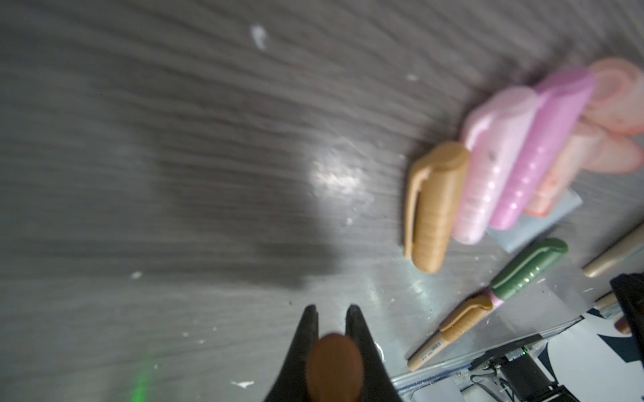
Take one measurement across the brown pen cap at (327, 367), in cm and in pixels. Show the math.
Physical size ≈ 1.5 cm
Edge pixels: (306, 367), (363, 367)
Size in the image = 363 - 306 = 57 px
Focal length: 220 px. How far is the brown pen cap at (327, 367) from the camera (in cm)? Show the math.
Depth = focal length · physical size / size in the image = 220 · 1.5 / 57 = 5.8 cm
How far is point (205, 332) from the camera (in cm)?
9.9
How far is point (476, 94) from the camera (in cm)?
6.7
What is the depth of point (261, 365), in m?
0.141
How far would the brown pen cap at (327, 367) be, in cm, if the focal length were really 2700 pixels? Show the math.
Depth = focal length · physical size / size in the image = 2700 · 1.5 / 57 = 71.1 cm
